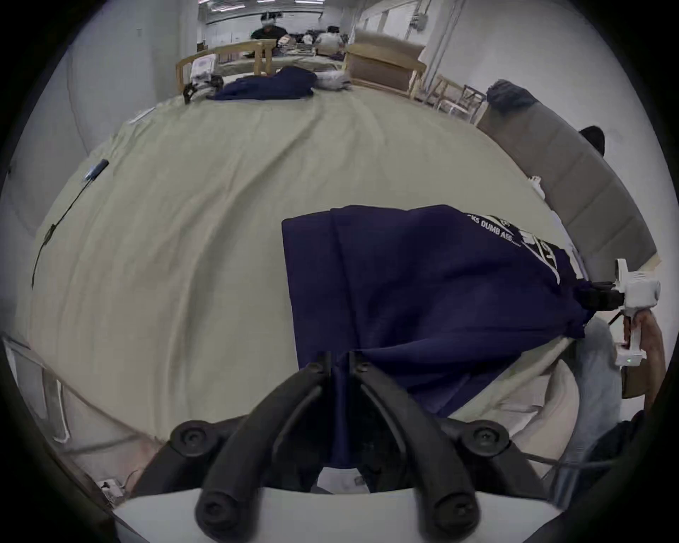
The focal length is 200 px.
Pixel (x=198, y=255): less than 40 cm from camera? Yes.
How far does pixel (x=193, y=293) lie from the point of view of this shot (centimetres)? 15.1 cm.
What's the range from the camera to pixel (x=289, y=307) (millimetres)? 162 mm.
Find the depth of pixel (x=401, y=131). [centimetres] 38.7 cm.
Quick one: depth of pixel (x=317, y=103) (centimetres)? 39.9 cm.
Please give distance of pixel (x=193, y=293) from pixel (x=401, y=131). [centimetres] 50.9 cm.
